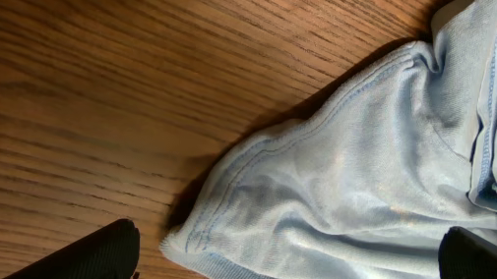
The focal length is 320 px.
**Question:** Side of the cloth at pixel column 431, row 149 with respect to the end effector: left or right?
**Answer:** right

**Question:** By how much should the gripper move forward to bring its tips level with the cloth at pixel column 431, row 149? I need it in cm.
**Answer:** 7.4

